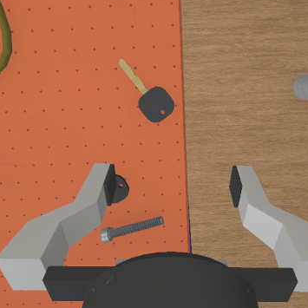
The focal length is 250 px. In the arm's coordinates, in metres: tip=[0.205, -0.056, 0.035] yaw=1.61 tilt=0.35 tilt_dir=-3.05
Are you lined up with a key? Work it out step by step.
Key: at (150, 97)
Going straight down, the gripper lands at: (175, 145)
Error right in the image: about -0.021 m
Error up in the image: about 0.042 m
Image right, in the arm's axes = (cos(yaw), sin(yaw)) = (cos(1.61), sin(1.61)) = (-0.039, 0.999)
Image up, in the arm's axes = (-sin(yaw), cos(yaw)) = (-0.999, -0.039)
Move = error right * image right + error up * image up = -0.021 * (-0.039, 0.999) + 0.042 * (-0.999, -0.039) = (-0.041, -0.023) m
Target = tip + move = (0.205, -0.056) + (-0.041, -0.023) = (0.164, -0.079) m
Distance to move = sqrt((-0.041)^2 + (-0.023)^2) = 0.047 m
Lined up (within 0.02 m)? 0.047 >= 0.02, so no
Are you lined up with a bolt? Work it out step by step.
Bolt: at (129, 228)
Going straight down, the gripper lands at: (175, 145)
Error right in the image: about -0.040 m
Error up in the image: about -0.074 m
Image right, in the arm's axes = (cos(yaw), sin(yaw)) = (cos(1.61), sin(1.61)) = (-0.039, 0.999)
Image up, in the arm's axes = (-sin(yaw), cos(yaw)) = (-0.999, -0.039)
Move = error right * image right + error up * image up = -0.040 * (-0.039, 0.999) + (-0.074) * (-0.999, -0.039) = (0.075, -0.037) m
Target = tip + move = (0.205, -0.056) + (0.075, -0.037) = (0.280, -0.093) m
Distance to move = sqrt(0.075^2 + (-0.037)^2) = 0.084 m
Lined up (within 0.02 m)? 0.084 >= 0.02, so no
